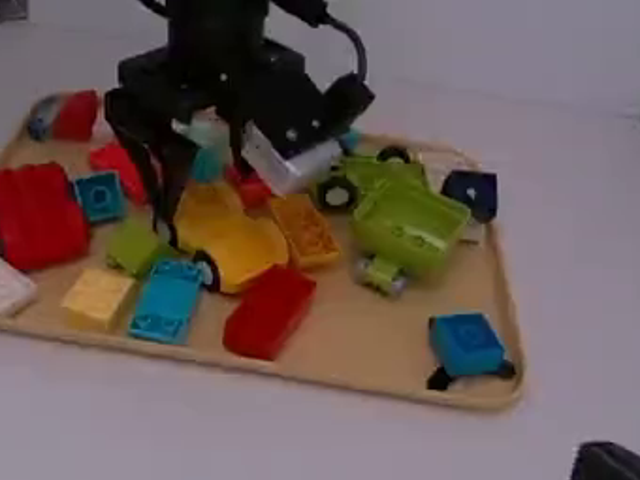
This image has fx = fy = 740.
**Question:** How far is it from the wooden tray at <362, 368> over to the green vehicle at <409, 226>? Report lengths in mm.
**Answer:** 106 millimeters

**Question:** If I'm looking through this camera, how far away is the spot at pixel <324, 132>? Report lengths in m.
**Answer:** 0.413 meters

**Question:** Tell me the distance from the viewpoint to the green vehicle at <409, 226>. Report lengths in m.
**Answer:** 0.511 meters

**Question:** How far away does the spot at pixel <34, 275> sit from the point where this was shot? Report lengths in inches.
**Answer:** 18.2 inches

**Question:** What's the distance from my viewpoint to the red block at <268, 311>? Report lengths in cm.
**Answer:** 44.9 centimeters

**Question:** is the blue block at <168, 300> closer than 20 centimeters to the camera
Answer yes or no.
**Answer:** no

